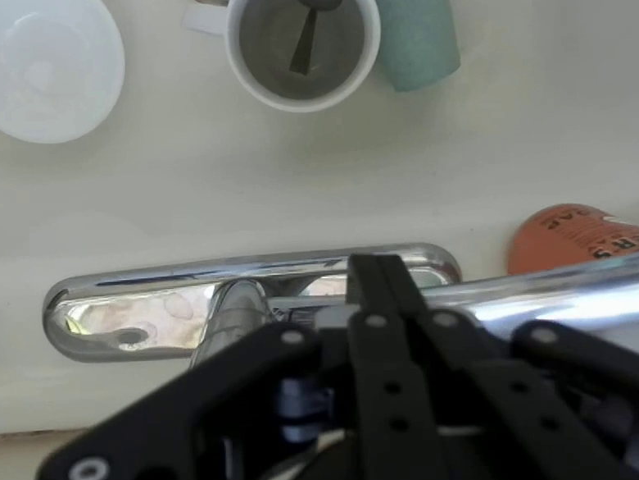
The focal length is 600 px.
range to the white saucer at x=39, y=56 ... 0.478m
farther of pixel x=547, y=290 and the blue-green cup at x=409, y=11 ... The blue-green cup at x=409, y=11
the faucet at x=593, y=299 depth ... 0.235m
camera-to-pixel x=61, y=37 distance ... 0.476m
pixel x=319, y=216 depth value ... 0.376m
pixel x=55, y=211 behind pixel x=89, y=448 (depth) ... 0.413m
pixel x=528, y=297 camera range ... 0.244m
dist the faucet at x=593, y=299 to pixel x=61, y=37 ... 0.440m
